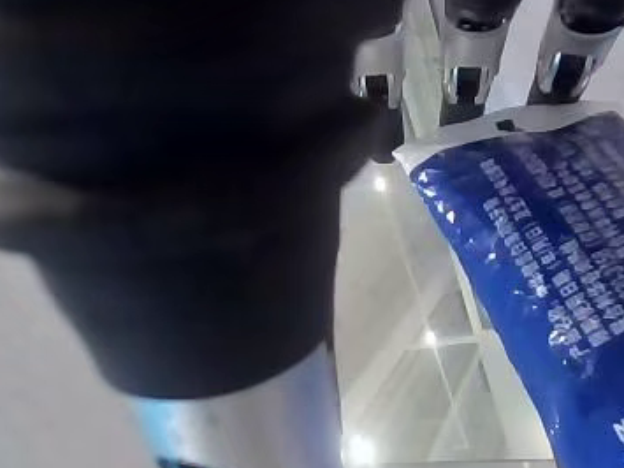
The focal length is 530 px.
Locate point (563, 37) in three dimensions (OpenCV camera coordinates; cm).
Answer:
(6.0, -4.7, 12.6)

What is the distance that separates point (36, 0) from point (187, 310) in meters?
0.03

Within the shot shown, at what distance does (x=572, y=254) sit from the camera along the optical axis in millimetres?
121

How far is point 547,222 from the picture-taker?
0.13 m

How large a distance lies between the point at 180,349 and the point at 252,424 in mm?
14

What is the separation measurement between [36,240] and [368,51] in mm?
89

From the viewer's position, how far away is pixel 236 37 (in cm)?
4.9

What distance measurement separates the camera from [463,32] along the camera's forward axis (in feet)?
0.44

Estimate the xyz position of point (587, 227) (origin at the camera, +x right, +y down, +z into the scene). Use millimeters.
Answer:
(66, -2, 123)

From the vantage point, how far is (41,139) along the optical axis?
54mm

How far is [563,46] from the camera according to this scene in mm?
130

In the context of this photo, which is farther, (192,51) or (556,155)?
(556,155)

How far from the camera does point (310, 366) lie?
0.07m

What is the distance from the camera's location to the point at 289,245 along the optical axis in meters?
0.06

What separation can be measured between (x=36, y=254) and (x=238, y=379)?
2.6 cm

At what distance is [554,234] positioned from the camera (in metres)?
0.12

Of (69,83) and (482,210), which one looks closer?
(69,83)

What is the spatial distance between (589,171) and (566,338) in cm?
4.6

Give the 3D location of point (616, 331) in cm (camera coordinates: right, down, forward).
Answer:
(6.6, 2.1, 10.9)

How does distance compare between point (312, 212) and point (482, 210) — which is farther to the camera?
point (482, 210)

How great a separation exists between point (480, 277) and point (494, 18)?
0.198 ft
